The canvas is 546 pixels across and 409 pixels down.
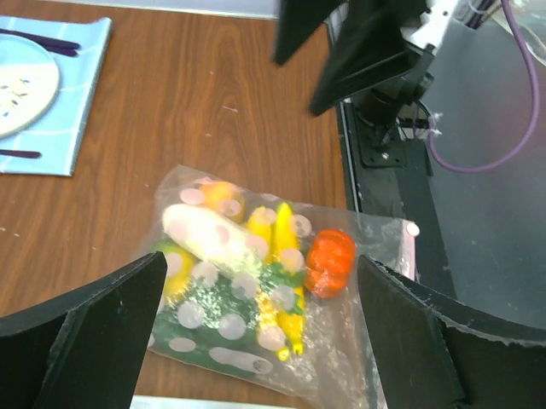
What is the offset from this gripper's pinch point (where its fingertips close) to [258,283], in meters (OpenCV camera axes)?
(-0.011, 0.051, 0.183)

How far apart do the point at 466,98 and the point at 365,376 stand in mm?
502

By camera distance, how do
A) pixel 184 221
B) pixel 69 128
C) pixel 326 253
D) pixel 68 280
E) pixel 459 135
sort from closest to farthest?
pixel 184 221, pixel 326 253, pixel 68 280, pixel 69 128, pixel 459 135

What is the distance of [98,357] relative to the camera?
0.091 m

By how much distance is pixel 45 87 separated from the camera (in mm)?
498

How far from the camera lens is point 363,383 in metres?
0.385

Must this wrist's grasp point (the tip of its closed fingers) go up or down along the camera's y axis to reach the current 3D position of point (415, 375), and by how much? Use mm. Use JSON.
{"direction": "down", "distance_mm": 20}

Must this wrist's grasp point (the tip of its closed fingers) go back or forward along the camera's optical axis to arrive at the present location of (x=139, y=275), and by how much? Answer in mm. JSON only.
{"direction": "back", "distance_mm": 29}

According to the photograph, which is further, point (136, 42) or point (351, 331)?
point (136, 42)

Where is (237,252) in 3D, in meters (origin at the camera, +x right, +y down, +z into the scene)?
(-0.041, 0.045, 0.332)

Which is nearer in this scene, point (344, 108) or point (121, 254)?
point (121, 254)

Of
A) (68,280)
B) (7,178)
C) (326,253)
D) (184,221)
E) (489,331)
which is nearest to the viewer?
(489,331)

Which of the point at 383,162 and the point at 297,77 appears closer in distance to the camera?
the point at 383,162

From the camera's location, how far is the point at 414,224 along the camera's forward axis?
0.434 m

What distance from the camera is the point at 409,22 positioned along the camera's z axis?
198 millimetres

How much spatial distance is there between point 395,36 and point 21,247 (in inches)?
18.41

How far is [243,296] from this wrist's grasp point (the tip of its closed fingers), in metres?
0.191

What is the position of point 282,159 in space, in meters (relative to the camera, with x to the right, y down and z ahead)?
(0.006, -0.072, 0.503)

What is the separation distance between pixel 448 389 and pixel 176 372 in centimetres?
36.4

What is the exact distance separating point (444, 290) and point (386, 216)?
12.3 centimetres

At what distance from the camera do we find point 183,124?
1.674 ft

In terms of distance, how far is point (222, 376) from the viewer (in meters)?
0.372

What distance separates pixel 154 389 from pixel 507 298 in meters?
0.456

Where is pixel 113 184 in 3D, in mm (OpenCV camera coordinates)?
(-228, -31, 456)

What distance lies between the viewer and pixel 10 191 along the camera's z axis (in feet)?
1.432

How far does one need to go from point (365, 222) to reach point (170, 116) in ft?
1.101

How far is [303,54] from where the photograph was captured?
60.3cm
